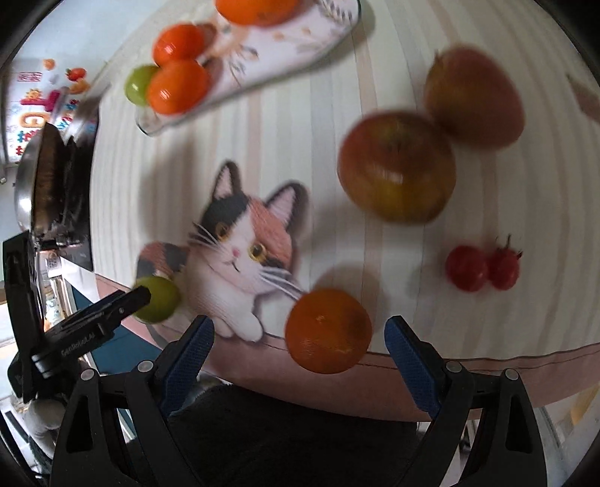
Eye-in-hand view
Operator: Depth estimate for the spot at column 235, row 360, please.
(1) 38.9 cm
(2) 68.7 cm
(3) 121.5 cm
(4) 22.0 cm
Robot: (4) 22.0 cm
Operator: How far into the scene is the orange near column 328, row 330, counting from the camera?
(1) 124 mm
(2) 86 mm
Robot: (1) 124 mm
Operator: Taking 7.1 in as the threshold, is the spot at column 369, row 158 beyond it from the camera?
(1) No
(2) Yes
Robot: (1) No
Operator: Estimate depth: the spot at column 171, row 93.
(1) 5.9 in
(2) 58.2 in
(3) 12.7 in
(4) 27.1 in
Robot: (1) 5.9 in
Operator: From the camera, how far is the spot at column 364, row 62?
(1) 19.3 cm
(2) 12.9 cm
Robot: (2) 12.9 cm
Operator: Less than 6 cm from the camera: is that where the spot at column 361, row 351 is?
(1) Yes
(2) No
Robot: (2) No
